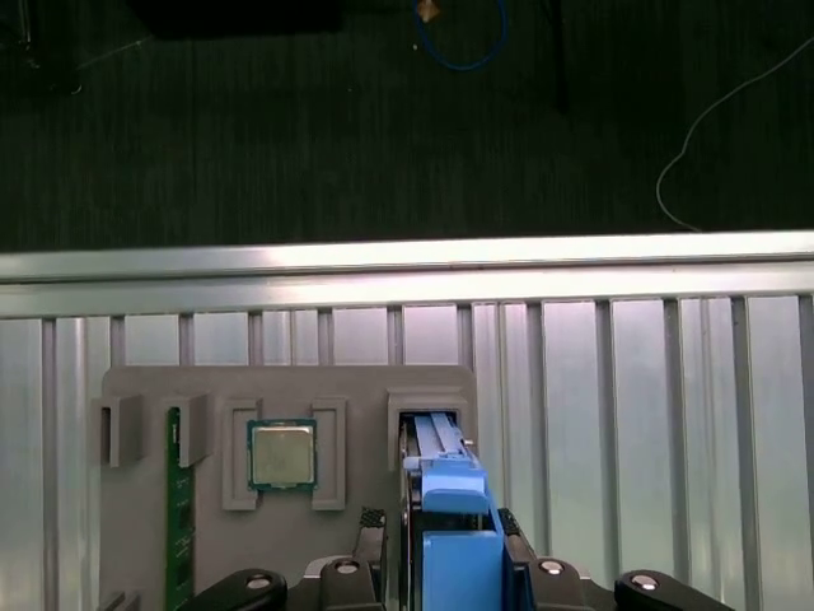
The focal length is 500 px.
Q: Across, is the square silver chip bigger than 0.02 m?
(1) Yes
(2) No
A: (1)
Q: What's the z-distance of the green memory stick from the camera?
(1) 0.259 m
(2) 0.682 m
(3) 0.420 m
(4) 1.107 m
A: (1)
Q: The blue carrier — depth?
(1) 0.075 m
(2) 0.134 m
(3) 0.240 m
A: (2)
